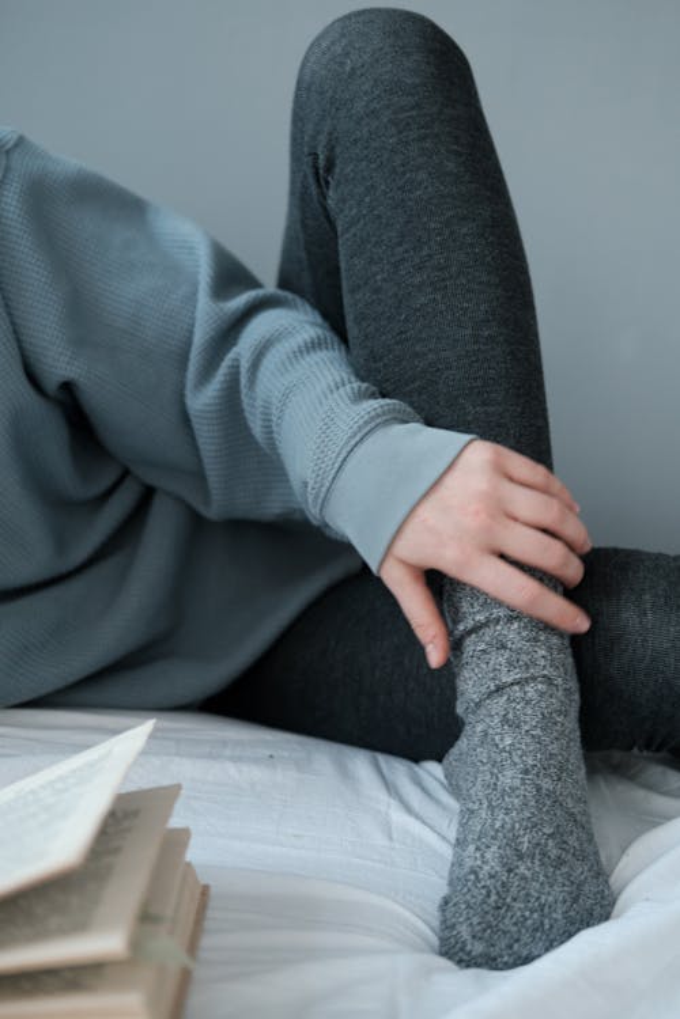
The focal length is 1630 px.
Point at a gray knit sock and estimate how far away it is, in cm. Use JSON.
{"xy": [516, 788], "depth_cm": 91.1}
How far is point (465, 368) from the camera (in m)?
1.03
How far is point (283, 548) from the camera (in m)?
1.28
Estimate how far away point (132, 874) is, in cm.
70.5
